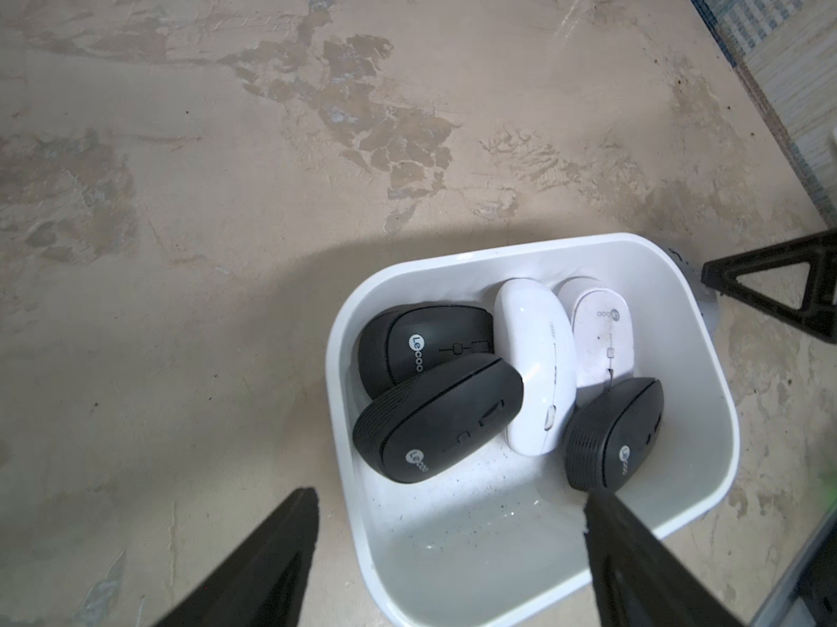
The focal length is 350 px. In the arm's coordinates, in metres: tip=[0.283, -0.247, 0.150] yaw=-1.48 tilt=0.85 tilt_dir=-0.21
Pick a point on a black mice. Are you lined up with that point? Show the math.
Black mice: at (437, 420)
Where the gripper would land if lowered vertically: (400, 475)
Offset right in the image ≈ 0.014 m
Offset up in the image ≈ 0.025 m
Image right, in the arm's axes = (cos(yaw), sin(yaw)) = (cos(-1.48), sin(-1.48)) = (0.091, -0.996)
Image up, in the arm's axes = (-sin(yaw), cos(yaw)) = (0.996, 0.091)
Move = offset right · image right + offset up · image up = 0.014 · (0.091, -0.996) + 0.025 · (0.996, 0.091) = (0.026, -0.012) m
New position = tip + move = (0.283, -0.247) + (0.026, -0.012) = (0.309, -0.259) m
Distance to move = √(0.026² + (-0.012)²) = 0.029 m
Lined up (within 0.02 m)? 0.029 ≥ 0.02, so no
